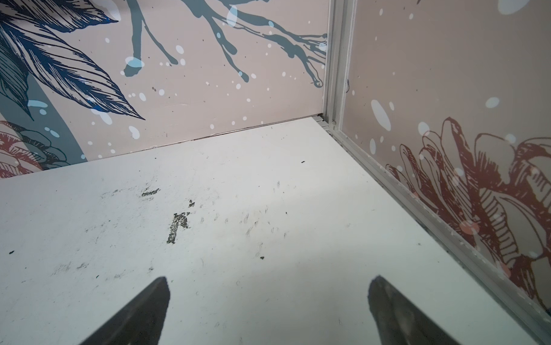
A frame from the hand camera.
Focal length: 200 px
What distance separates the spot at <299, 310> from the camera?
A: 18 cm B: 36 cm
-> A
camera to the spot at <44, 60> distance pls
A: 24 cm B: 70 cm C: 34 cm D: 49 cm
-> C
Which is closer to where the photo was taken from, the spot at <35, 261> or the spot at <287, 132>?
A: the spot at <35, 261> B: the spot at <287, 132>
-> A
